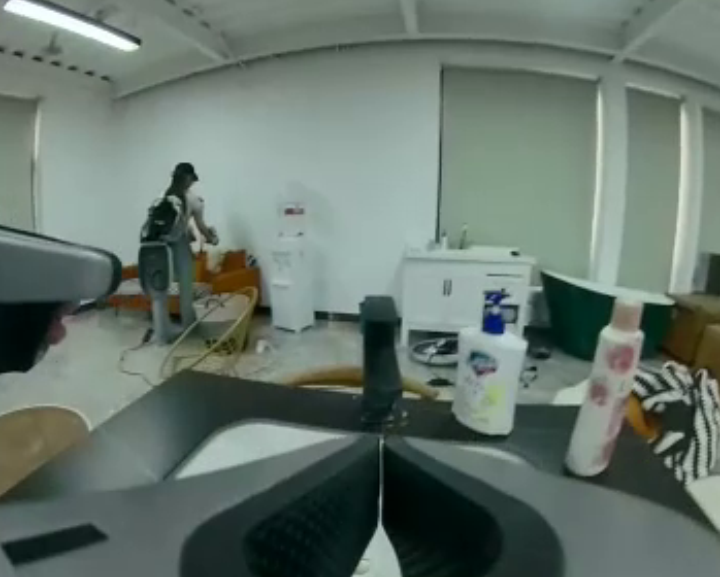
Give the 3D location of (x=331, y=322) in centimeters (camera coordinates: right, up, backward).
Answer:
(-28.5, -33.4, -304.5)

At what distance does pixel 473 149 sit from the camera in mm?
2532

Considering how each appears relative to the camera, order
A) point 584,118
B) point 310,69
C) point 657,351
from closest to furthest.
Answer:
point 657,351 → point 584,118 → point 310,69

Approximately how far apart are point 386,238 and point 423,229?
347 millimetres

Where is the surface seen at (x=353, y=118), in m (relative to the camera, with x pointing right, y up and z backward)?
(-0.075, 1.563, -2.657)

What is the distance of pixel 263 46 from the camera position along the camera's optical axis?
250.1 centimetres

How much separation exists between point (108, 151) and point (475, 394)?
501.6 centimetres

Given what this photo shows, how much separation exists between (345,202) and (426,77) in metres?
1.366

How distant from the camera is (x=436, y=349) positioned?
2150 millimetres

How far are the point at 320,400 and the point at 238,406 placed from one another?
13.1 centimetres

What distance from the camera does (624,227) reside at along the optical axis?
2.302m

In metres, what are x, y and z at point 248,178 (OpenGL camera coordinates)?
(-1.147, 1.122, -3.025)

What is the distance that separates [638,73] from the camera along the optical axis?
1.898m

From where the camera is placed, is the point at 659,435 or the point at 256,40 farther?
the point at 256,40

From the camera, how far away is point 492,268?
2.177m

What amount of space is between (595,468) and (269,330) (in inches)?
108.71

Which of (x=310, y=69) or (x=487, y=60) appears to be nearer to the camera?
(x=487, y=60)

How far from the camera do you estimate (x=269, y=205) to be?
303.0cm

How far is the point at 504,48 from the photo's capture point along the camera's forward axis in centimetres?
220.2

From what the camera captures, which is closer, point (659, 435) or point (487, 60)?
point (659, 435)

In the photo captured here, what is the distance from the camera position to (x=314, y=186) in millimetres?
2882

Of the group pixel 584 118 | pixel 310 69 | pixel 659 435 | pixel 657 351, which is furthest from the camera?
pixel 310 69

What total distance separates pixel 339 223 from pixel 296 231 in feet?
1.375
